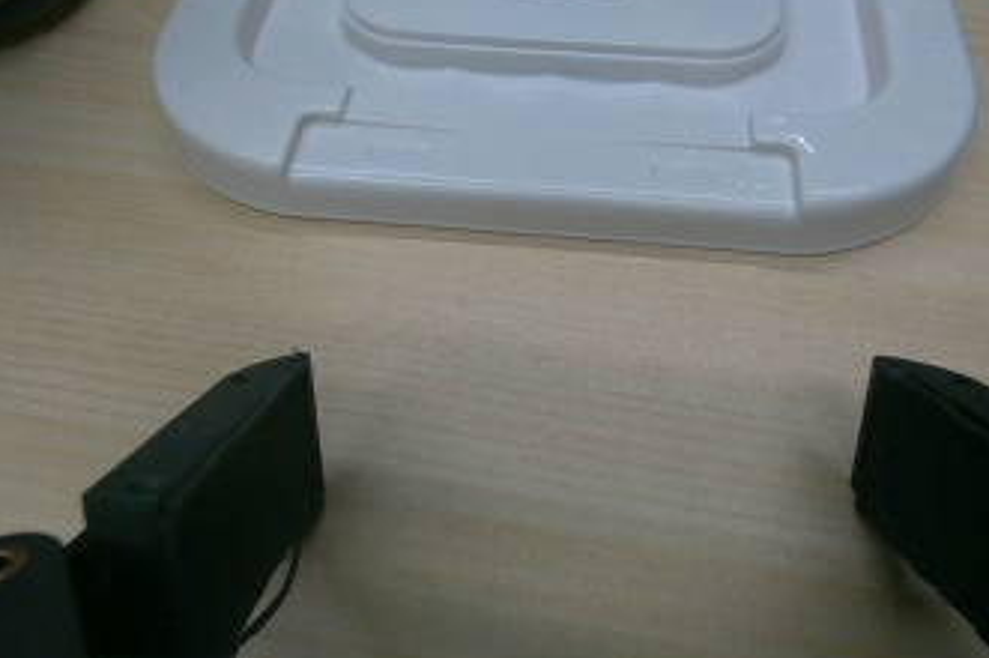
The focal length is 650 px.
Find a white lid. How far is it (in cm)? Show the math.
Location: (706, 115)
Edge pixels: (168, 119), (972, 119)
Apparent size = 972 - 168 = 804 px
Real size: about 15.5 cm
Depth = focal length * real size / apparent size = 650 * 15.5 / 804 = 12.5 cm
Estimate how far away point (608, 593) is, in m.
0.097
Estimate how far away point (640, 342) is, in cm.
11.7
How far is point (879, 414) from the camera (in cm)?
8.2
